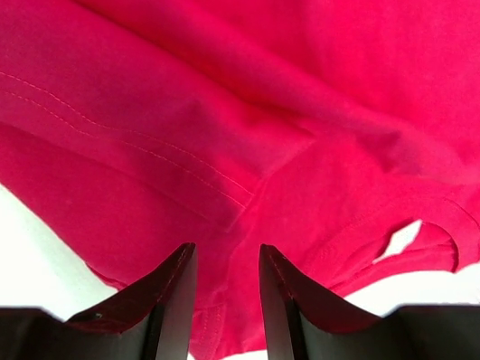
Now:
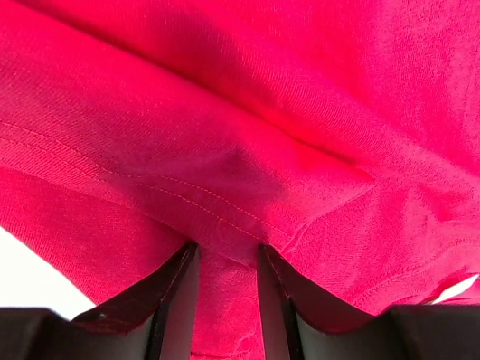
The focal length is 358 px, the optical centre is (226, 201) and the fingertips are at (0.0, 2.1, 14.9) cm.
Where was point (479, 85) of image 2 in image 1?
[408, 37]
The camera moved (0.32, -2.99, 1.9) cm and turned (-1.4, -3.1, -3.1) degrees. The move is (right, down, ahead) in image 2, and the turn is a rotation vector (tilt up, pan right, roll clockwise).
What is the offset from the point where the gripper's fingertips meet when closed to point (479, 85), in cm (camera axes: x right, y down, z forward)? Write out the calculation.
Match in image 1: (408, 37)
Lens distortion: small
With the camera's turn undone = (408, 37) rotated by (1.4, 3.1, 3.1) degrees = (445, 32)
Parallax in y = 32 - 85 = -53 px
Pixels from centre = 32 - 201 = -169 px
Depth = (focal length × move down - pixels from centre × move ahead) / parallax = (358 × (-2.99) - (-169) × 1.9) / (-53) = (-1070.42 - (-321.1)) / (-53) = -749.32 / (-53) = 14.1 cm
Right of the camera = (x - centre x) × depth / focal length = (479 - 226) × 14.1 / 358 = 10.0 cm
Down from the camera = (y - centre y) × depth / focal length = (85 - 201) × 14.1 / 358 = -4.6 cm
Offset = (right, down, depth) - fingertips = (10.0, -4.6, 14.1) - (0.0, 2.1, 14.9) = (10.0, -6.7, -0.8) cm
Between the fingers? no
